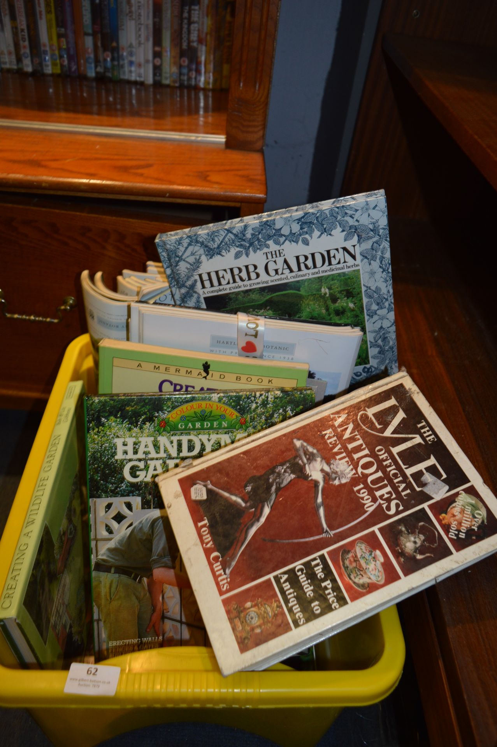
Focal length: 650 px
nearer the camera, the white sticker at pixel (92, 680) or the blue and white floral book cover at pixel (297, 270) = The white sticker.
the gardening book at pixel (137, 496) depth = 66.0 centimetres.
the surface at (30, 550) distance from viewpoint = 55.9 centimetres.
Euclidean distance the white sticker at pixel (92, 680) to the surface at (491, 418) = 43.4 centimetres.
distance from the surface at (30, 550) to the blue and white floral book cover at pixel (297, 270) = 36.8 centimetres.
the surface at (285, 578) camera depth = 52.7 centimetres.
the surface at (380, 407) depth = 59.7 centimetres.
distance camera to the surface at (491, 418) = 64.5 centimetres.
